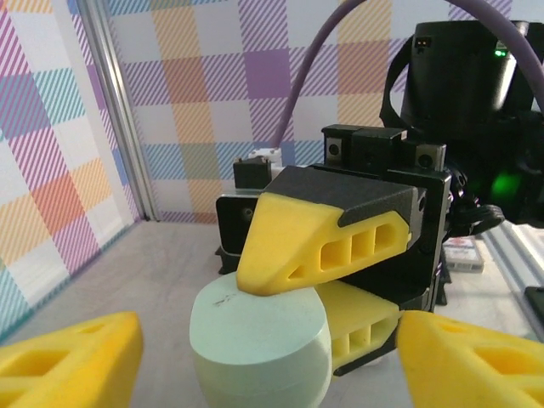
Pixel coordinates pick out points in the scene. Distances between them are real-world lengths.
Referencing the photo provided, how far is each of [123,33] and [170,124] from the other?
0.647 feet

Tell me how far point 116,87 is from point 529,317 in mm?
815

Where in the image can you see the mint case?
(256, 341)

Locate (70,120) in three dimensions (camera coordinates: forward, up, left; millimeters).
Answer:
(624, 160, 372)

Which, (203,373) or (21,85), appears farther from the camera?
(21,85)

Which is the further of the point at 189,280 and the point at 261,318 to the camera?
the point at 189,280

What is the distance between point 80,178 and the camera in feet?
2.139

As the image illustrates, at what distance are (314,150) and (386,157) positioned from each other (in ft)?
1.796

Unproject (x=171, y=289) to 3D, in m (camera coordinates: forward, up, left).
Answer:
(0.551, -0.140, 0.159)

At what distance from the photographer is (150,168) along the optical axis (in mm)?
801

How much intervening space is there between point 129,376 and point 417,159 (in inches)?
5.30

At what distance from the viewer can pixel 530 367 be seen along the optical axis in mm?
63

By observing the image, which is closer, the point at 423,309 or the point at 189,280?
the point at 423,309

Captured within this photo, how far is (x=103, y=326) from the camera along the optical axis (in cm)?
7.7

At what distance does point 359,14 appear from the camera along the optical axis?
0.560m

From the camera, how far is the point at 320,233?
10.6cm

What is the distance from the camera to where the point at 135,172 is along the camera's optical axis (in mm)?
783

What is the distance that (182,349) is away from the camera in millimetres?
439
